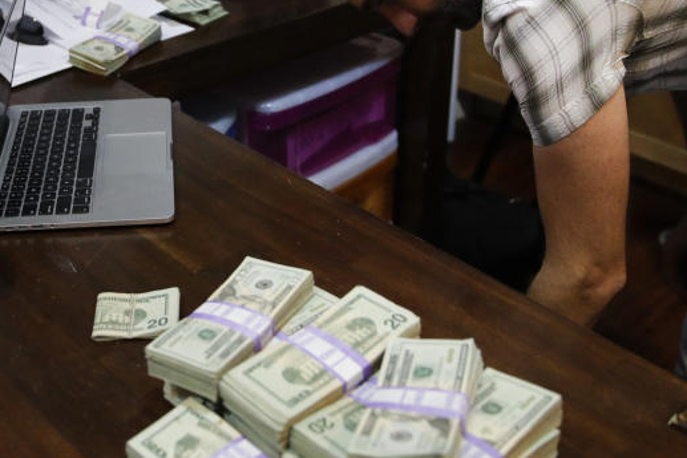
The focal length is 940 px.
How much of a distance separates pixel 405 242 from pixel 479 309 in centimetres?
14

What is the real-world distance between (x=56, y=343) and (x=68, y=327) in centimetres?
3

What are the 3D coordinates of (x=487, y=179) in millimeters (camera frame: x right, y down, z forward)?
(431, -151, 2926)

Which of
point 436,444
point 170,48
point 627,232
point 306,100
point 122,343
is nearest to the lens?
point 436,444

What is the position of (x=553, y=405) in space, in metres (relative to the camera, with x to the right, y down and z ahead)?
(0.17, 0.14, 0.78)

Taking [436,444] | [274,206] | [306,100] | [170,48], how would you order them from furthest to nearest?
[306,100] > [170,48] > [274,206] > [436,444]

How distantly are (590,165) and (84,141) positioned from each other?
0.68 metres

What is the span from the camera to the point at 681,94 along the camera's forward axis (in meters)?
2.01

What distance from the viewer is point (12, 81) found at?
147 cm

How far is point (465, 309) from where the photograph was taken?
39.5 inches

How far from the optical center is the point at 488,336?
96cm

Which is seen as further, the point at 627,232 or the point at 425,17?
the point at 627,232

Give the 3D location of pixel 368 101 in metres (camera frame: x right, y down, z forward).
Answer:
(0.06, -0.31, 2.27)

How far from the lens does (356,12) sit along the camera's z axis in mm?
1906

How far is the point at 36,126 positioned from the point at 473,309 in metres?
0.71

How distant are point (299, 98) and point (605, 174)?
3.22 ft

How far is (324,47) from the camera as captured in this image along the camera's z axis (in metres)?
1.89

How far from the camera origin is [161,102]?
1419mm

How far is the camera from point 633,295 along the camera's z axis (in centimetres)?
244

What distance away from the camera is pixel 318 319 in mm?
899

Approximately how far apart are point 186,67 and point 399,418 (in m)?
1.04

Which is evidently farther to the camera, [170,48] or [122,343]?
[170,48]
